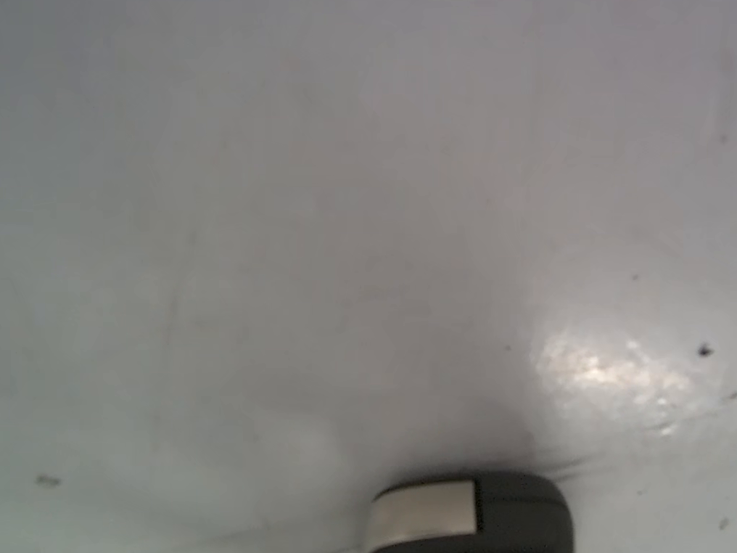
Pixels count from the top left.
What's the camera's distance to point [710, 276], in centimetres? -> Roughly 6.0 cm.
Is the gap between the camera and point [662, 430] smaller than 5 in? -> Yes.
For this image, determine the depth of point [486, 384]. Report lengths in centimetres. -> Roughly 7.1 cm.
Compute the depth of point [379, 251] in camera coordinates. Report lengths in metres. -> Roughly 0.062 m.
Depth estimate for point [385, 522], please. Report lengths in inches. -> Roughly 3.0 in.
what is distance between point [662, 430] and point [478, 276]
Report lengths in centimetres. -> Roughly 4.5 cm.
